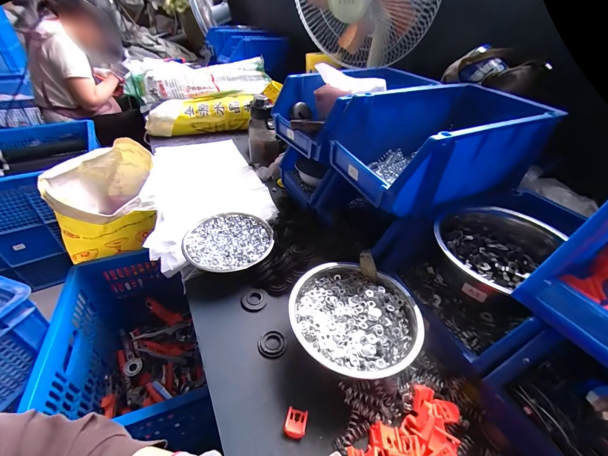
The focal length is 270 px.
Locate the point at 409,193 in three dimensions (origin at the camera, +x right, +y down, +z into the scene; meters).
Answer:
(0.159, -0.052, 0.411)

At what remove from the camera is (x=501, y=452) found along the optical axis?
32.9cm

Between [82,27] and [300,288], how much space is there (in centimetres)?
156.0

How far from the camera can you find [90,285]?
0.82 metres

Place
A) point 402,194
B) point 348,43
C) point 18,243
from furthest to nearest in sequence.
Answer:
point 18,243 → point 348,43 → point 402,194

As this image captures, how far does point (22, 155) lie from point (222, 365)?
1521mm

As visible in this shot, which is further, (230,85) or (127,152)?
(230,85)

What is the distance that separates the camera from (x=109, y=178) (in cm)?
89.7

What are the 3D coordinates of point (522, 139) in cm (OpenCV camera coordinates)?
(36.4, -14.8, 45.4)

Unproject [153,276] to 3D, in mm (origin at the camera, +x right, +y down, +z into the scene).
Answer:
(-500, 162, 906)

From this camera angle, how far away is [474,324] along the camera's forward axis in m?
0.42

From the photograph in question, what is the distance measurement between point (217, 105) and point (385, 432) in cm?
110.8

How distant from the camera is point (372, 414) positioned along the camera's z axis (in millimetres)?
347

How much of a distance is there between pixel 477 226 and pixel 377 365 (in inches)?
12.53

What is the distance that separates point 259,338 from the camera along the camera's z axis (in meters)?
0.43

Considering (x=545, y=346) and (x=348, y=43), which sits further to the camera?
(x=348, y=43)

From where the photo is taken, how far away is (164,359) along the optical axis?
87.6 cm

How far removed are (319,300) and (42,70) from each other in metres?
1.60

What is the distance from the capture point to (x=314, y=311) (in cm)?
40.6

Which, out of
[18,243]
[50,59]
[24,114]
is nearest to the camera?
[18,243]

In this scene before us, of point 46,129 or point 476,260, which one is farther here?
point 46,129

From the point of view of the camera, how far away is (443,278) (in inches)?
19.76

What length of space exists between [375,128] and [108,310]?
0.97m
